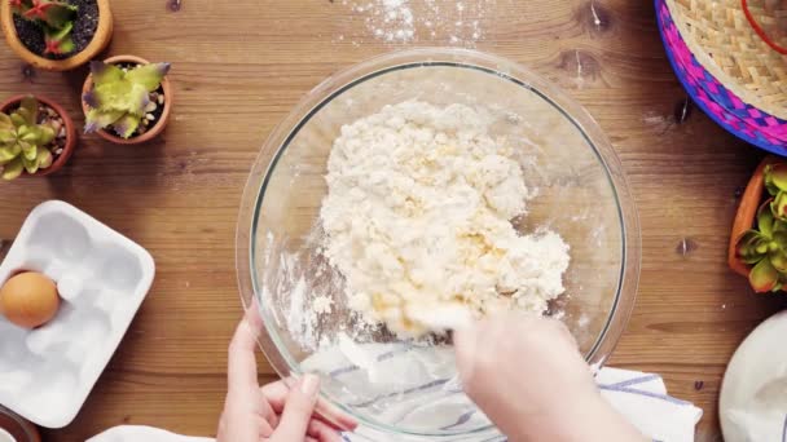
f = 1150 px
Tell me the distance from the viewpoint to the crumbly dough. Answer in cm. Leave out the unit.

84.4

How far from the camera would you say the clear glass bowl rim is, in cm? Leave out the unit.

86.0

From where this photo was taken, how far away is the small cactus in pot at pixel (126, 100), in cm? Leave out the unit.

83.9

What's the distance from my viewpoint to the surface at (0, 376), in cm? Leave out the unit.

89.1

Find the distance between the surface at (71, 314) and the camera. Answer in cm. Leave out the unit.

90.7

